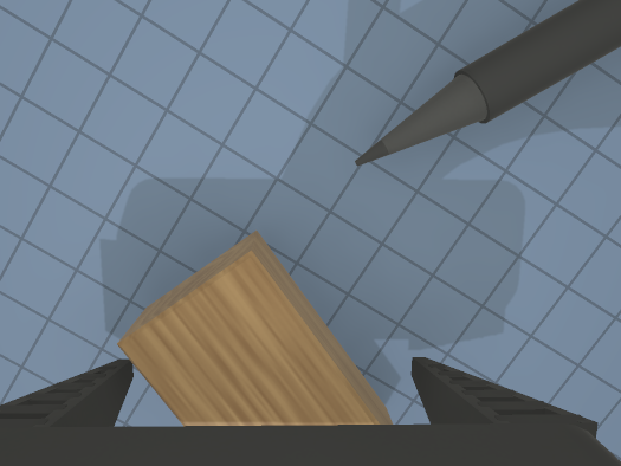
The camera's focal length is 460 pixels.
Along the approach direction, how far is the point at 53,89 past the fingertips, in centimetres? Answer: 1.2 centimetres.
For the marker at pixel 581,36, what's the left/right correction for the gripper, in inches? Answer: Right 3.2 inches.
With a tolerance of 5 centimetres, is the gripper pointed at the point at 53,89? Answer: No.
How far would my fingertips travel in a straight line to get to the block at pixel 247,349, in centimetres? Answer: 2.5 centimetres.
